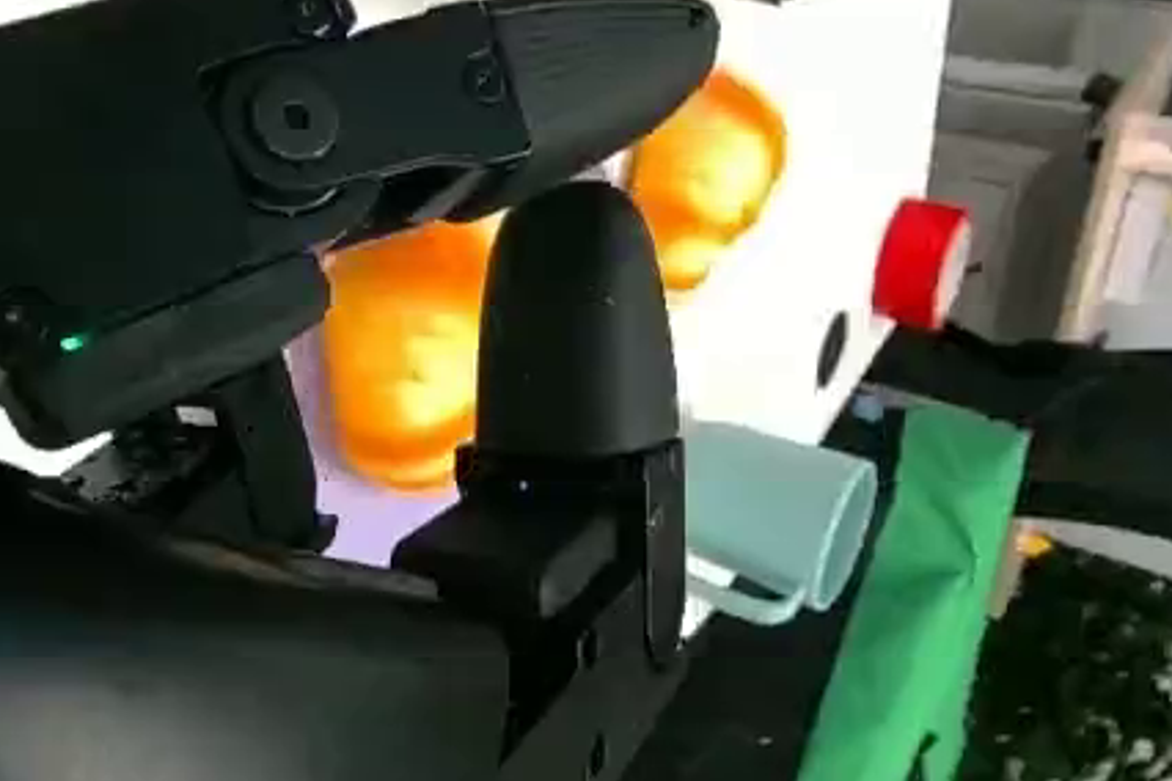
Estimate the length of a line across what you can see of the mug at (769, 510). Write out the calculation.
Real size ≈ 9.1 cm
Edge pixels: (743, 616), (787, 440)
Size in the image = √((787 - 743)² + (616 - 440)²) = 181 px
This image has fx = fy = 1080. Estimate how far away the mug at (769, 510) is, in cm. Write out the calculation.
Depth = focal length × real size / size in the image = 1080 × 9.1 / 181 = 54.3 cm
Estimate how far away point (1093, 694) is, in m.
3.957
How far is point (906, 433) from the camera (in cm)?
117.5
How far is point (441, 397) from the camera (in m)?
0.308
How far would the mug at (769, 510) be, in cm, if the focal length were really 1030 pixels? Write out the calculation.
Depth = focal length × real size / size in the image = 1030 × 9.1 / 181 = 51.8 cm
